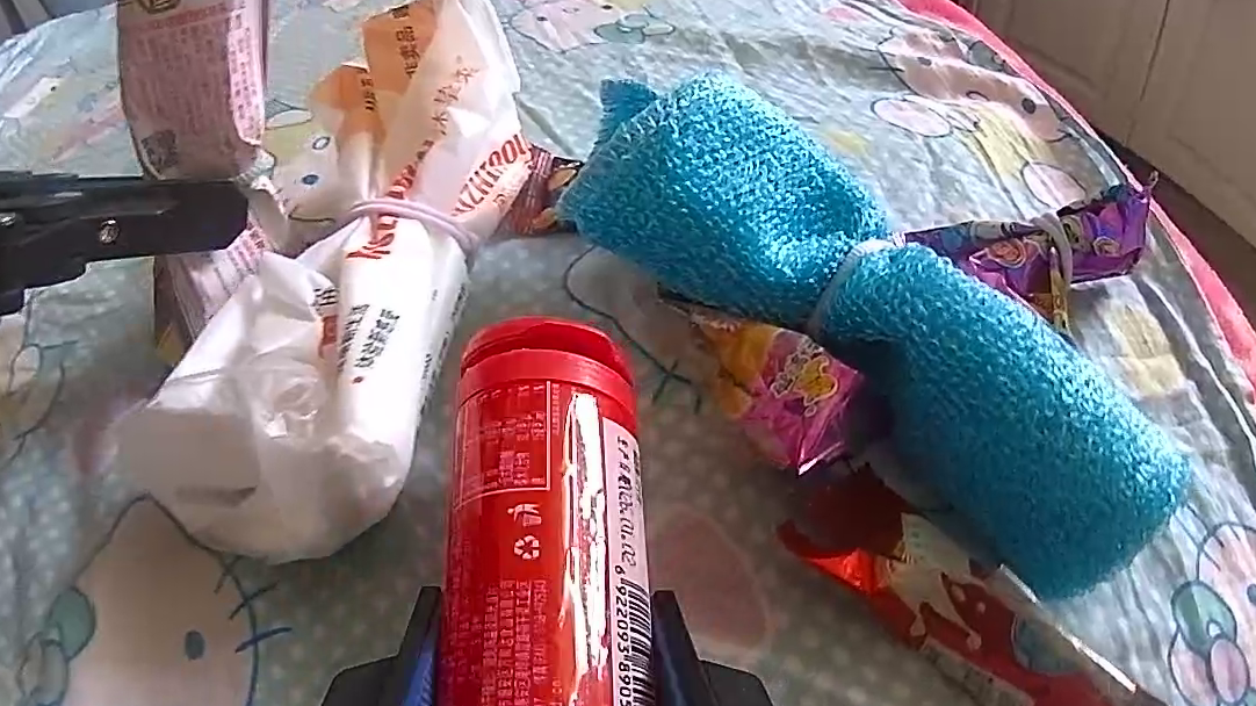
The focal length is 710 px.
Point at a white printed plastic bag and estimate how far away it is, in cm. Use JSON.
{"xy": [341, 323], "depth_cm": 13.2}
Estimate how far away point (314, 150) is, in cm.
25.8
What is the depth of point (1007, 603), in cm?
10.7
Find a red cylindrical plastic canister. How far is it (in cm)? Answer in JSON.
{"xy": [548, 580], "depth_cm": 10.2}
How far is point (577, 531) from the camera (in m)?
0.107
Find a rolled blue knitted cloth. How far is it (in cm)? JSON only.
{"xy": [878, 323], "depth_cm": 12.8}
